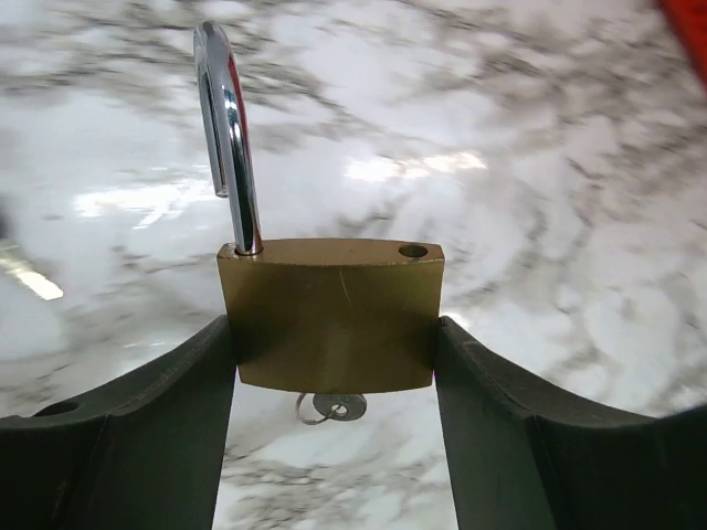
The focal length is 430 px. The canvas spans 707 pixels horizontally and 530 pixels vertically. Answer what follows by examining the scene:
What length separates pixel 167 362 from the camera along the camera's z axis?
9.9 cm

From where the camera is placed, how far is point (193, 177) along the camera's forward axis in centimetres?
22.3

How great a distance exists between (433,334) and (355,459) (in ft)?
0.526

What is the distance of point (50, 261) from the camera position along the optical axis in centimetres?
21.1

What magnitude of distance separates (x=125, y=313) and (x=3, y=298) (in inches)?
2.14

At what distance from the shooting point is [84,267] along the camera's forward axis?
0.704 feet

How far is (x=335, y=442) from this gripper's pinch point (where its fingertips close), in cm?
13.7

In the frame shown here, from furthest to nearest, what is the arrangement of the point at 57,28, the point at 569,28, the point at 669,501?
the point at 569,28 → the point at 57,28 → the point at 669,501

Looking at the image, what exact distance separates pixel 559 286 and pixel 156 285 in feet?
0.810

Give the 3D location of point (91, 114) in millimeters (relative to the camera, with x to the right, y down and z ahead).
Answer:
(-130, -76, 209)

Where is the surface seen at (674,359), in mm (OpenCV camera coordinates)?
(236, 66, 318)

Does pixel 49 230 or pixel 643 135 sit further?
pixel 643 135

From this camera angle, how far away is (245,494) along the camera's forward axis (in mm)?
247

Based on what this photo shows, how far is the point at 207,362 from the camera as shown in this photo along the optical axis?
108mm

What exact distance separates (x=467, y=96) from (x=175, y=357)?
0.226 meters

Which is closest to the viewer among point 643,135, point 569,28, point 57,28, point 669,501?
point 669,501

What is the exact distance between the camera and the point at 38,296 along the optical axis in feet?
0.692

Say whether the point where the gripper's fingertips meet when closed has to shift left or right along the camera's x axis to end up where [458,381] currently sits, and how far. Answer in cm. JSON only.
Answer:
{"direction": "right", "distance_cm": 3.2}

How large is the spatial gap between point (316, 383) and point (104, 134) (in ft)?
0.550

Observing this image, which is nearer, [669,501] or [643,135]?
[669,501]

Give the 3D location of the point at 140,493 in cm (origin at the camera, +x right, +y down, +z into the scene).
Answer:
(-3.8, 3.9, 7.5)

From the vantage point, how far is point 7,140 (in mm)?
201

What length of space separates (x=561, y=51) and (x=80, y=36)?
10.65 inches

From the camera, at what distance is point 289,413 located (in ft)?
0.816

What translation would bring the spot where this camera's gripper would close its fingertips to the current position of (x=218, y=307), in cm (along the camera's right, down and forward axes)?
(-6.8, 0.1, 8.4)

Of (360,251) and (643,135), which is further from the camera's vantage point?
(643,135)

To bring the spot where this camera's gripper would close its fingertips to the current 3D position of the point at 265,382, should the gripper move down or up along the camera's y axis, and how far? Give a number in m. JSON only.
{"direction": "down", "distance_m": 0.019}
